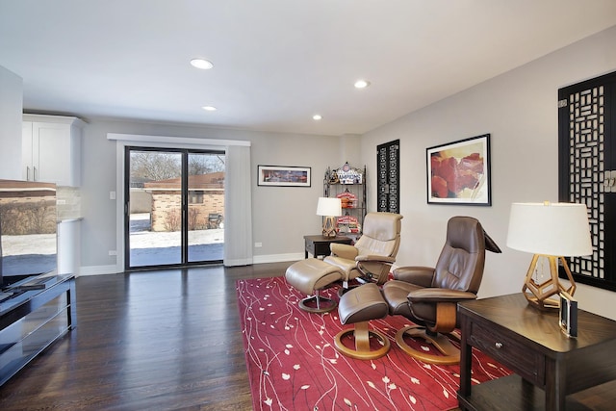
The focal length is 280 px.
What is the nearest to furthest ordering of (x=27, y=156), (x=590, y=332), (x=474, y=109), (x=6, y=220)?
1. (x=590, y=332)
2. (x=6, y=220)
3. (x=474, y=109)
4. (x=27, y=156)

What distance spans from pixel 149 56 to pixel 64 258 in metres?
3.24

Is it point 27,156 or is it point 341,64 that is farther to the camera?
point 27,156

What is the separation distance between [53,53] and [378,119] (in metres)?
3.88

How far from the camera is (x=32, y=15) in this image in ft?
6.16

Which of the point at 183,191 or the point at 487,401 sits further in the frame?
the point at 183,191

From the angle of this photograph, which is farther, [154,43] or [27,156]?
[27,156]

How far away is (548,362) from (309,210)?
14.4 feet

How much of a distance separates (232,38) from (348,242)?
304 centimetres

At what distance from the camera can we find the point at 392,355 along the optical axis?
2.18m

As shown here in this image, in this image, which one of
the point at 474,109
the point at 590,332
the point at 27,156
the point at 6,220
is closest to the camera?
the point at 590,332

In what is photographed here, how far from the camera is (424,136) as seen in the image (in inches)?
150

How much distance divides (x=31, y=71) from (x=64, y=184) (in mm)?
1802

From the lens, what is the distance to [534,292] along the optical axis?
65.4 inches

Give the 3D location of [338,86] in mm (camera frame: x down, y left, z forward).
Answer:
(-1313, -333, 3059)

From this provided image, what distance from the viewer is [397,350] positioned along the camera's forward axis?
224 centimetres

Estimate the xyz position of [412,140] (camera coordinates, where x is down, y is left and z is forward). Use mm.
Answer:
(-953, -1521, 4051)

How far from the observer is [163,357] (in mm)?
2170

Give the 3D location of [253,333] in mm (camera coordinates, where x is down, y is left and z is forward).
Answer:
(1163, 494, 2527)

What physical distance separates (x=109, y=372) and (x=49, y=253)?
143cm

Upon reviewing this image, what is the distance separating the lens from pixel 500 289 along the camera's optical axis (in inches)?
112

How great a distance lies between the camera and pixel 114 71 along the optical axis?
269 centimetres

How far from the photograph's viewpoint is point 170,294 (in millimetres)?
3562
